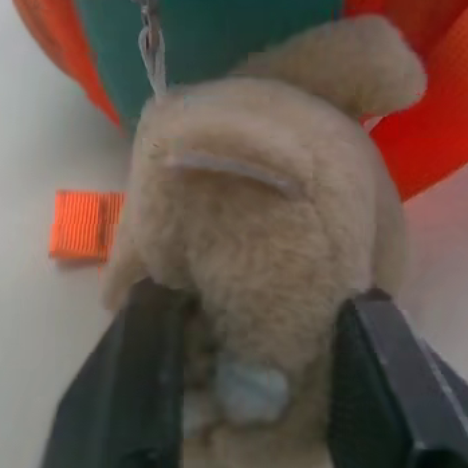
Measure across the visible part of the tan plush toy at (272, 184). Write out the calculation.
Actual size: about 7.7 cm
Edge pixels: (214, 461), (305, 30)
Apparent size = sqrt((305 - 214)^2 + (461 - 30)^2) = 441 px
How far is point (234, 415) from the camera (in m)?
0.081
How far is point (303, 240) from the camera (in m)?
0.075
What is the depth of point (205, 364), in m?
0.082
